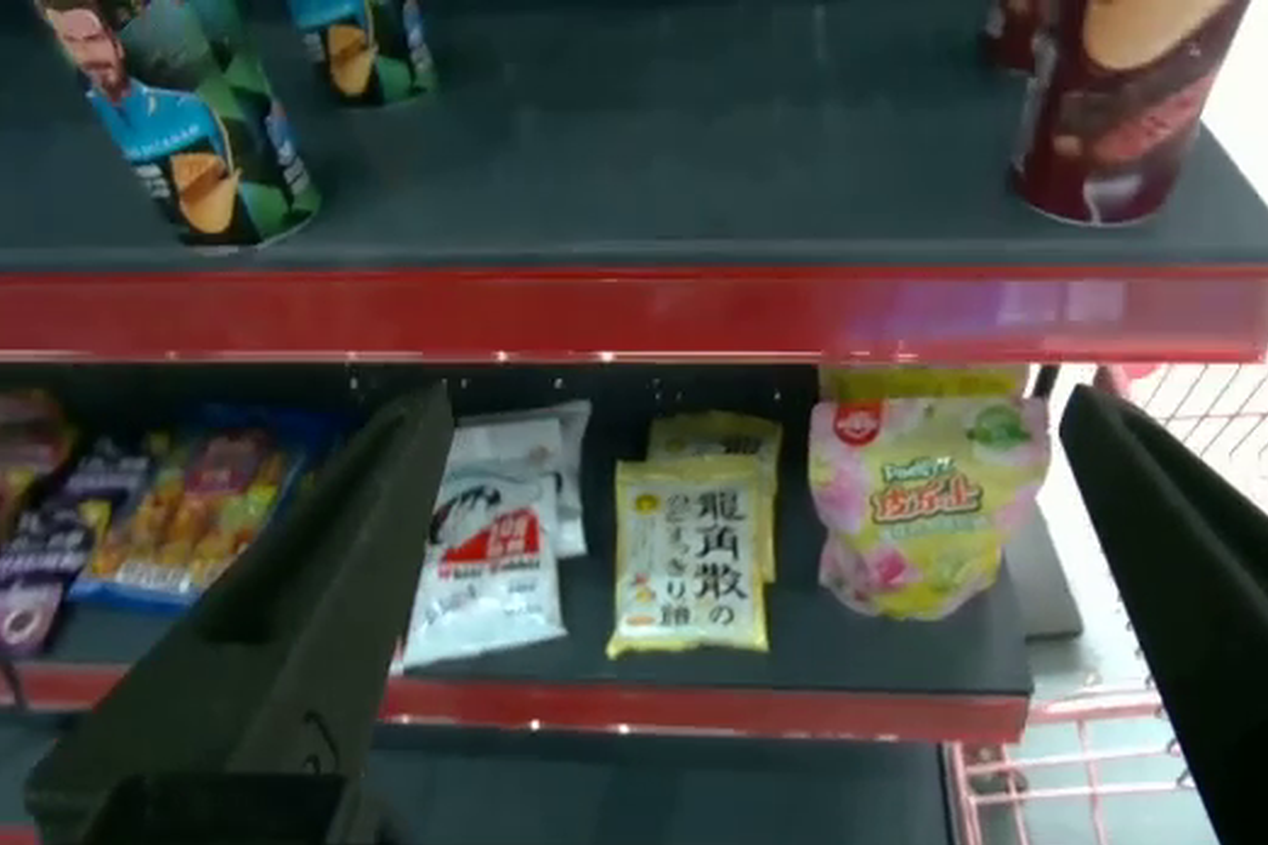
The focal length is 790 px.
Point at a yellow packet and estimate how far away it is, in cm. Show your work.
Location: (695, 559)
Endpoints: (618, 557), (756, 557)
Apparent span = 756 − 618 = 138 px
Actual span ≈ 12.2 cm
Distance = focal length × actual span / apparent span = 790 × 12.2 / 138 = 69.8 cm
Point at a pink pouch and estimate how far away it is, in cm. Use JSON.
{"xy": [914, 496], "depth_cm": 59.3}
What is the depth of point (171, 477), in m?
0.786
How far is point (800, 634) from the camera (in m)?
0.673
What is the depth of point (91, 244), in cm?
35.7
